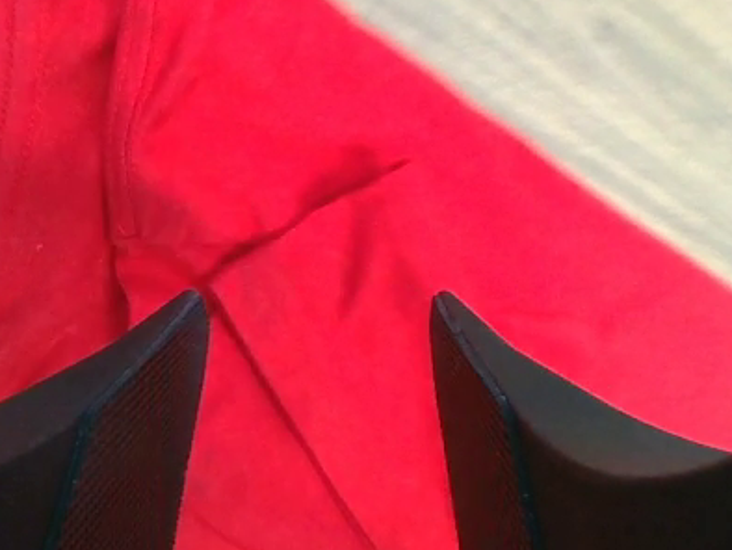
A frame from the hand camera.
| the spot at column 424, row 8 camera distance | 24.3 cm. |
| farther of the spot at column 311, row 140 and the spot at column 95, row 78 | The spot at column 311, row 140. |
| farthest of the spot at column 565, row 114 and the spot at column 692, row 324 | The spot at column 692, row 324. |
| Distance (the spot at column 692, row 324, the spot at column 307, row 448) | 18.9 cm. |
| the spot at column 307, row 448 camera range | 24.7 cm. |
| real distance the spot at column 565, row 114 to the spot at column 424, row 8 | 7.4 cm. |
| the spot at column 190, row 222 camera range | 21.5 cm. |
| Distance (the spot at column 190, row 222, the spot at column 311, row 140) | 4.7 cm. |
